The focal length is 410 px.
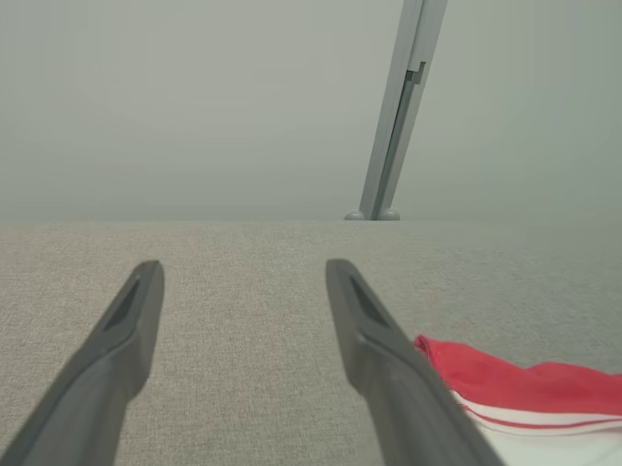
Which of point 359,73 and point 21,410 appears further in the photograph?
point 359,73

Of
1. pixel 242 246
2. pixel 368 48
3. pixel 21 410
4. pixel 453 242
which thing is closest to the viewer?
pixel 21 410

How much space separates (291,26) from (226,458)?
0.594 metres

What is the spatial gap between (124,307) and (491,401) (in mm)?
227

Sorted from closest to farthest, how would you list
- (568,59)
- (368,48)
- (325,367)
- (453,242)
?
(325,367)
(453,242)
(368,48)
(568,59)

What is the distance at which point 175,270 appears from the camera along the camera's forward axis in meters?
0.326

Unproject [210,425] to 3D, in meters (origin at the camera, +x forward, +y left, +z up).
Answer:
(0.205, 0.052, -0.101)

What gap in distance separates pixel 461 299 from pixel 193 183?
49.1 cm

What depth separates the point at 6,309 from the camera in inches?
10.14

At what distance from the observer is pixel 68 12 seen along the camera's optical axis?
52.3cm

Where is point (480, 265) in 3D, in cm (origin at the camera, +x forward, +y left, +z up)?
(39.7, -15.4, -3.0)

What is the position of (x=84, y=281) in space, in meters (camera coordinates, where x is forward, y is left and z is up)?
(0.298, 0.178, -0.038)

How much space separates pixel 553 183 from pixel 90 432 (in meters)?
0.957

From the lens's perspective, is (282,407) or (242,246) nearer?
(282,407)

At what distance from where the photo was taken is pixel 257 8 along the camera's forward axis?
588 mm

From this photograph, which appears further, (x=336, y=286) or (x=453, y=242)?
(x=453, y=242)

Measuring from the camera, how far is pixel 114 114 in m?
0.600

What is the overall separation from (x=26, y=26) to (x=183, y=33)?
218mm

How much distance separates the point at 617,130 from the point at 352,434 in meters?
0.880

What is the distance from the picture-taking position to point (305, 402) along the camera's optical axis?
22.8 centimetres

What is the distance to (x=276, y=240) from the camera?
0.399 metres

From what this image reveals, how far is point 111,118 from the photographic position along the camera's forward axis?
23.66 inches

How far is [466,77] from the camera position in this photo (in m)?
0.721
